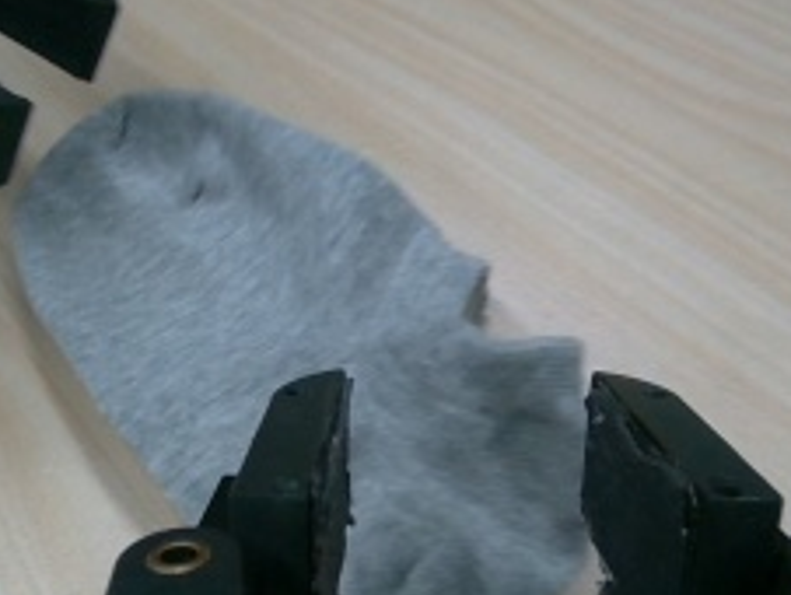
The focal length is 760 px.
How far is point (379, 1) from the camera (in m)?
0.25
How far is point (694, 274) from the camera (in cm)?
17.9
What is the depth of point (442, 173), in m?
0.20
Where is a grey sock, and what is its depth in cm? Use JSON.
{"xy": [176, 323], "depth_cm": 17.5}
